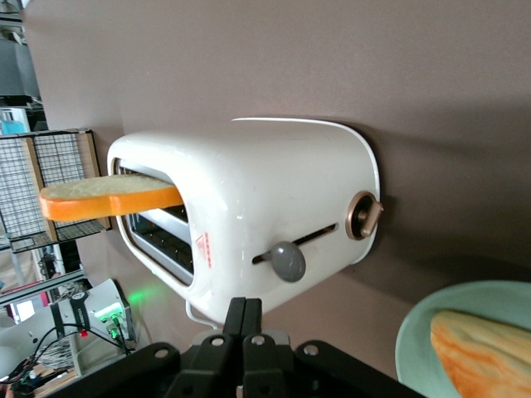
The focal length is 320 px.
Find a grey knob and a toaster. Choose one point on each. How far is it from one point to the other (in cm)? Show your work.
Grey knob: pixel (286, 257), depth ≈ 17.6 cm
Toaster: pixel (280, 211), depth ≈ 19.2 cm
Difference in the image plane ≈ 2.5 cm
Depth difference = 19.2 − 17.6 = 1.6 cm
Total distance = √(difference in the image plane² + depth difference²) = √(2.5² + 1.6²) = 3.0 cm
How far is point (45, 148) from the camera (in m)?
0.889
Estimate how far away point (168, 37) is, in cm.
48.7
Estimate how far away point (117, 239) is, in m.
0.984
